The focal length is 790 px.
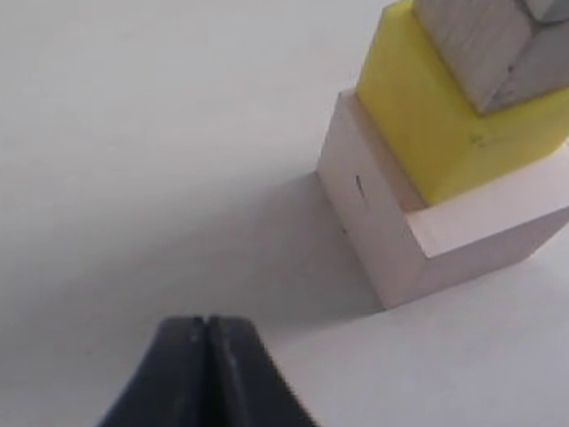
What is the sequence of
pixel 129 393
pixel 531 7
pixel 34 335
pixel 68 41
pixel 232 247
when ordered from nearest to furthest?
pixel 129 393, pixel 531 7, pixel 34 335, pixel 232 247, pixel 68 41

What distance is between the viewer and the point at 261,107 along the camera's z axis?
42.8cm

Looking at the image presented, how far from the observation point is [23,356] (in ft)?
1.190

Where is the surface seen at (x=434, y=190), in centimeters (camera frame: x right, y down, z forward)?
(5.7, -0.9, 31.2)

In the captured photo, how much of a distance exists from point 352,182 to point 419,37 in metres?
0.102

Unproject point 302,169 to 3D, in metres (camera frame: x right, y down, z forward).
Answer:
(0.009, -0.023, 0.415)

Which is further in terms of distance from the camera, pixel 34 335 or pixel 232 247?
pixel 232 247

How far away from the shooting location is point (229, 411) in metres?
0.090

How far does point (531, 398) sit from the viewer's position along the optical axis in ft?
1.247

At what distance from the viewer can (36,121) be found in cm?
41.2

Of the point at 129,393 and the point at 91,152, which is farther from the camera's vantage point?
the point at 91,152

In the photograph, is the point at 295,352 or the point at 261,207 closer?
the point at 295,352

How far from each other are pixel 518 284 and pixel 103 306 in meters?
0.200

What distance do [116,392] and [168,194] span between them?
0.332ft

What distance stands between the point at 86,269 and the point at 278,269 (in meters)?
0.094

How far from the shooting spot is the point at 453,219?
12.79 inches

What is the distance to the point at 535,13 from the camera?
22.9 cm

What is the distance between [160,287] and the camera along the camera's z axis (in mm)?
382

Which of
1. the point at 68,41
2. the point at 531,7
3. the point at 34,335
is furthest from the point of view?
the point at 68,41

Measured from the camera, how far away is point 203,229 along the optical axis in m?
0.397

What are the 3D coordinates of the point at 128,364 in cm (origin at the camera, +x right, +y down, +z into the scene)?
(-7.2, 7.0, 36.6)

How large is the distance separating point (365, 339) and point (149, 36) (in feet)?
0.668

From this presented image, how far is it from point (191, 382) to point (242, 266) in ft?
0.969
